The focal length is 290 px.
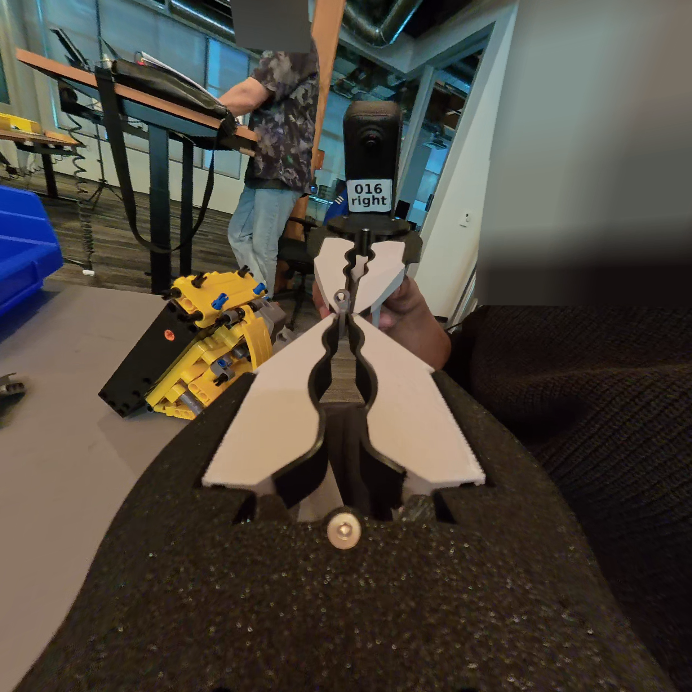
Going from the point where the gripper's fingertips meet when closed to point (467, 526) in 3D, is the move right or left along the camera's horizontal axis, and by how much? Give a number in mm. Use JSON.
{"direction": "right", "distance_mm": 24}

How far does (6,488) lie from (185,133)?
4.794 ft

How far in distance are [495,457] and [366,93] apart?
6.24 meters

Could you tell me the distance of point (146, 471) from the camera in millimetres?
66

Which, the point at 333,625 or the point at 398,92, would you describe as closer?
the point at 333,625

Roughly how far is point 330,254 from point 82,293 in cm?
34.8

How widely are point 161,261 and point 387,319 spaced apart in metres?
1.50

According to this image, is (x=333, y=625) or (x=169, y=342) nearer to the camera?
(x=333, y=625)

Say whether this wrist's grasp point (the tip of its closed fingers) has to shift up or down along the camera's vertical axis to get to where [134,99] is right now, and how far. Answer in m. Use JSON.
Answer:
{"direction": "up", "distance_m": 0.885}

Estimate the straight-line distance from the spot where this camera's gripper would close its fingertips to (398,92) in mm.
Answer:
6306

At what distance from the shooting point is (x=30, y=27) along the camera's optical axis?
4269 mm

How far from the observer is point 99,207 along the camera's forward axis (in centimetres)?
380.2

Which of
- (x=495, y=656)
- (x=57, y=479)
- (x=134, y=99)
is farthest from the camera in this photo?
(x=134, y=99)

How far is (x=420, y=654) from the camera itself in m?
0.04

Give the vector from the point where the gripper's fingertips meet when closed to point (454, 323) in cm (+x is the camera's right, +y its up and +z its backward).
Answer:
(114.2, 22.6, -290.0)

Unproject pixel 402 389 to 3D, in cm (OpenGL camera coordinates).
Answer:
(1.7, -1.3, -8.9)

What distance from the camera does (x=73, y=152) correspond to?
11.425 feet

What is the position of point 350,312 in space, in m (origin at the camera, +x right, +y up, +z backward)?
(0.002, 0.018, -0.157)

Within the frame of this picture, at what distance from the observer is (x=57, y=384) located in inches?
8.92

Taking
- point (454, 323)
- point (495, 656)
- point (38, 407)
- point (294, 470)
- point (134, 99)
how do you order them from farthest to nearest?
point (454, 323) > point (134, 99) > point (38, 407) > point (294, 470) > point (495, 656)

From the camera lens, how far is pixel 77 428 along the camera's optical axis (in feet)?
0.65

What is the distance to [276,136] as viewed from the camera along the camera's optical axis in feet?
4.69

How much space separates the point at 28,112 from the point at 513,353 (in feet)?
25.55

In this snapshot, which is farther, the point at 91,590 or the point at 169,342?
the point at 169,342

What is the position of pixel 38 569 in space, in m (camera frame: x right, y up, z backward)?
(-0.139, -0.101, -0.132)

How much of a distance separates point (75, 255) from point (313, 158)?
6.948ft

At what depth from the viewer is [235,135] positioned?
1226 mm
